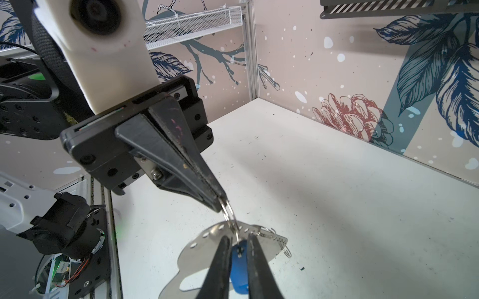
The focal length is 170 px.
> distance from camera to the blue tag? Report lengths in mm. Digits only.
88
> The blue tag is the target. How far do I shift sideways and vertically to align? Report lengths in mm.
right by 3, down by 7
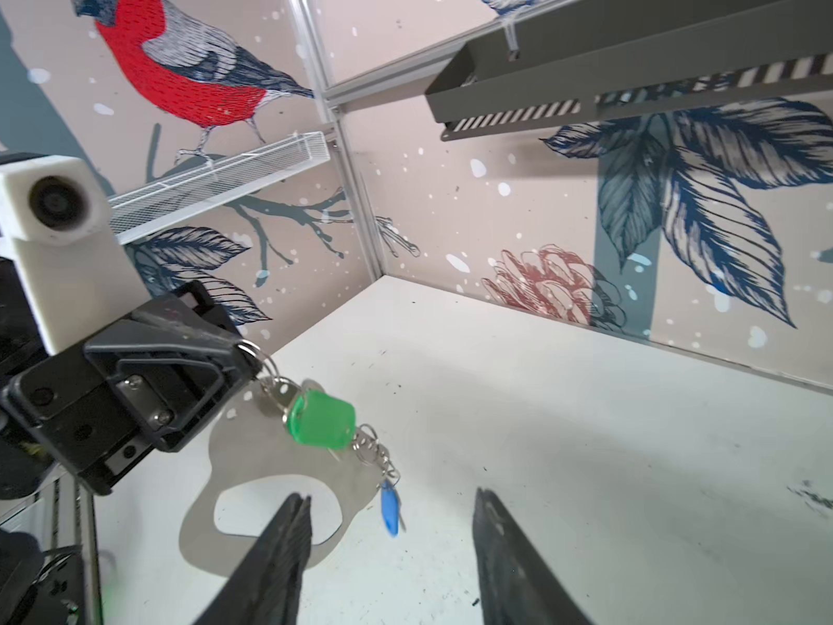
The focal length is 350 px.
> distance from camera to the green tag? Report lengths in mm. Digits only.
146
